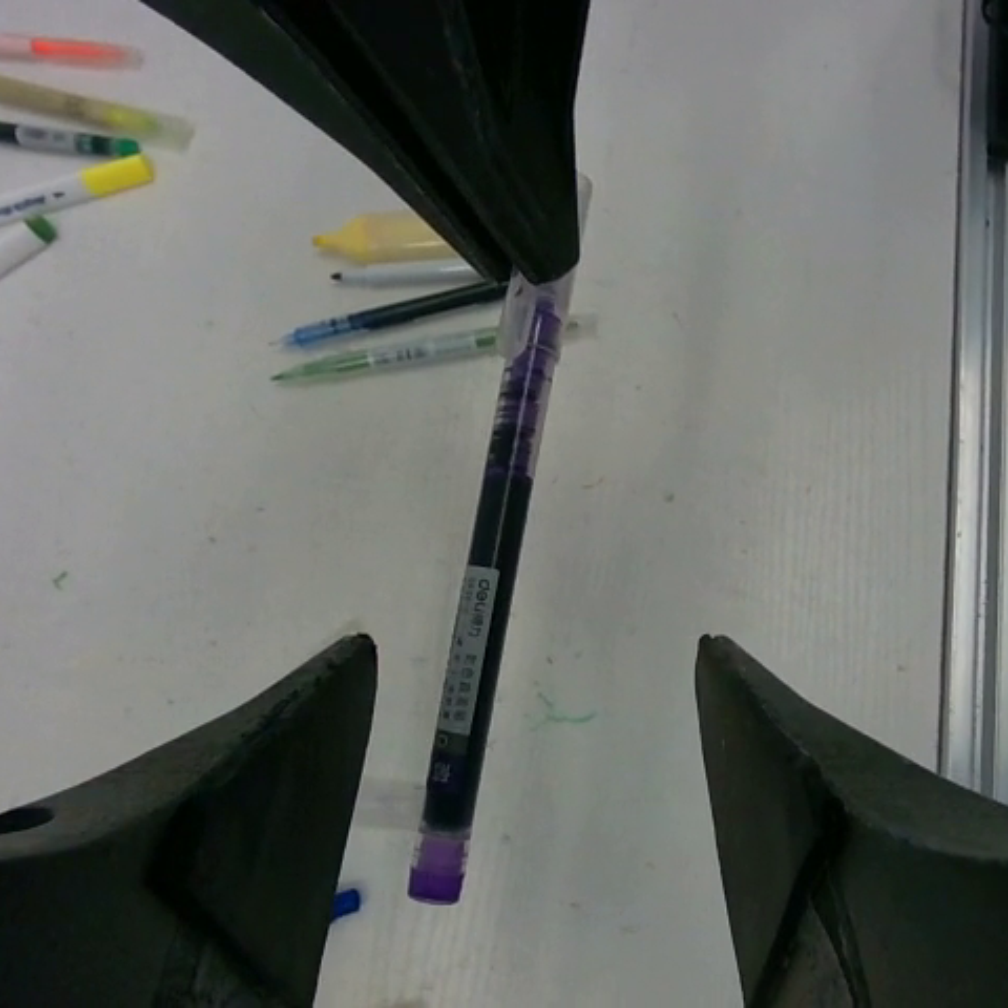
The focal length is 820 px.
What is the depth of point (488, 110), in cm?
11.9
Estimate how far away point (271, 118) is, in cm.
39.8
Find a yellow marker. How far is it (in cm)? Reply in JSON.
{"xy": [127, 120], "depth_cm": 39.6}
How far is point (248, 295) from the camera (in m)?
0.378
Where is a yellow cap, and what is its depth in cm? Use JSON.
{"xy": [127, 173], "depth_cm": 38.8}
